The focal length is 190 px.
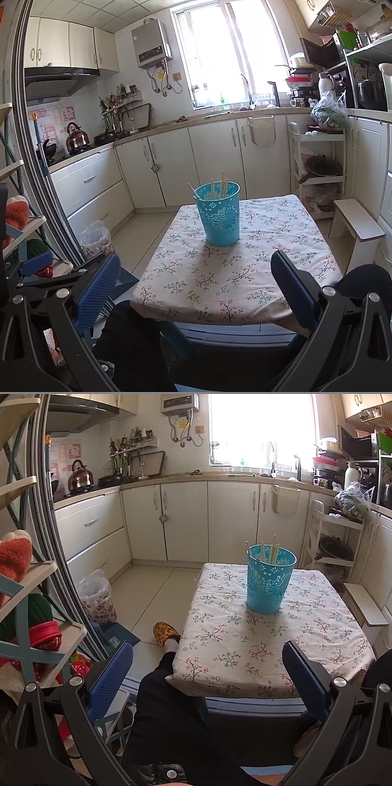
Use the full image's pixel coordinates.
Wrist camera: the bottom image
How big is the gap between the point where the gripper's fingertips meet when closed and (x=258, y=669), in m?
0.27

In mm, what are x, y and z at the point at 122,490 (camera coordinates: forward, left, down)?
(1310, 624, -828)

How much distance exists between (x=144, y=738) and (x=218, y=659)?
0.720 feet

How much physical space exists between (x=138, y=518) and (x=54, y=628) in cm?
135.5

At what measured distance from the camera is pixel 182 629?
104.0 centimetres

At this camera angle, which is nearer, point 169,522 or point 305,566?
point 305,566

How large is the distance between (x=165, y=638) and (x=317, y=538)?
108.7 centimetres

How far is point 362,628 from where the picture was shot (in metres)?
0.62

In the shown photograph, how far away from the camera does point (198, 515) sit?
4.306 feet

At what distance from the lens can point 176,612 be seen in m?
1.16

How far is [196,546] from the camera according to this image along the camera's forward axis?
1.47 metres

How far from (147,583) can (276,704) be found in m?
1.23

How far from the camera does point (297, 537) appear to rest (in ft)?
3.92

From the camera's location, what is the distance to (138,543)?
157.6 cm

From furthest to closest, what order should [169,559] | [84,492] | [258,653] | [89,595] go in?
[169,559] > [84,492] > [89,595] > [258,653]

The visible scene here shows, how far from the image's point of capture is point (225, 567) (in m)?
0.70

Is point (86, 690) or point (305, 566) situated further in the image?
point (305, 566)

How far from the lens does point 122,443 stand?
4.579 ft

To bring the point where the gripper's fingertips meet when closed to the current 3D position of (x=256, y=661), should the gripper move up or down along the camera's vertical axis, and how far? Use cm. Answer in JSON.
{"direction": "down", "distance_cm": 11.6}

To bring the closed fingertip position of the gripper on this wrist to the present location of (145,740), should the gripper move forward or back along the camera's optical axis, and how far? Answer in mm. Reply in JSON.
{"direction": "forward", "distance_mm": 95}

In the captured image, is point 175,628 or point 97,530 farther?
point 97,530

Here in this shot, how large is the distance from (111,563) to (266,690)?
4.741 feet

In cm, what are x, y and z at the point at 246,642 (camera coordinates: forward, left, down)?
(40.1, -11.5, 12.2)

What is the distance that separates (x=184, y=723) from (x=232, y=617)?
0.959 feet

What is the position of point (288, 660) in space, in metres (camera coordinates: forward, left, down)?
(0.095, -0.055, 0.042)

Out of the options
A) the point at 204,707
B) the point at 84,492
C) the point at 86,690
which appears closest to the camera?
the point at 86,690

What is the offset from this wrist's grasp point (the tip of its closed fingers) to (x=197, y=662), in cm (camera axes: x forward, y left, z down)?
(23.2, 0.5, 11.5)
